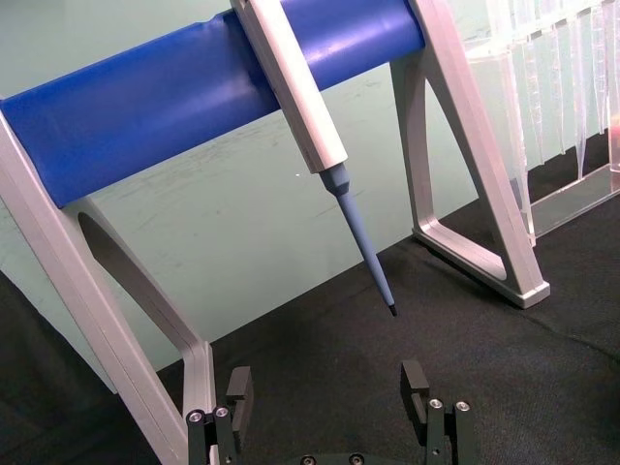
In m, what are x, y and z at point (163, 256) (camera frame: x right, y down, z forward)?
(-0.257, 0.051, 0.660)

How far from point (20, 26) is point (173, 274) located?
414 mm

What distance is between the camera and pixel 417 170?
396 mm

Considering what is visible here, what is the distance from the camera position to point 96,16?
0.52 meters

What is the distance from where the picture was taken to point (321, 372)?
289mm

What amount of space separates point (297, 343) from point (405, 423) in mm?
119

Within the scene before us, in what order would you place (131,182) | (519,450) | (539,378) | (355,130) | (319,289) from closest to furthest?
(519,450) < (539,378) < (319,289) < (131,182) < (355,130)

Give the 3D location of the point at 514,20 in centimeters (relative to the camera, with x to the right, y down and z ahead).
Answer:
(17.9, -18.2, 33.3)

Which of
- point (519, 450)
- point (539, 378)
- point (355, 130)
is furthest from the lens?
point (355, 130)

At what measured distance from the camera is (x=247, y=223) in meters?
0.69

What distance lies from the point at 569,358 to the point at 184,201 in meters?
0.57

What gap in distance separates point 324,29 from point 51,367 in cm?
65.8

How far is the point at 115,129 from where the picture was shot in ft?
0.73

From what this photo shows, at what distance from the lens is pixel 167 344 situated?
2.342 ft

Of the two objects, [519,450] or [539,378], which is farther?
[539,378]

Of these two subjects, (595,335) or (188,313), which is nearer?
(595,335)

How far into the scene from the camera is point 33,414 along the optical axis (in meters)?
0.56

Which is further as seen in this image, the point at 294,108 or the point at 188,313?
the point at 188,313

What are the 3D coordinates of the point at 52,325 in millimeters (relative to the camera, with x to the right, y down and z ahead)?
(-433, 166, 632)

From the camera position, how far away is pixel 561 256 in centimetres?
31.1

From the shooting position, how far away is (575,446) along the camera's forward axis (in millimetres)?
195

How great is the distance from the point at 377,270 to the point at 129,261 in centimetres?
20.7
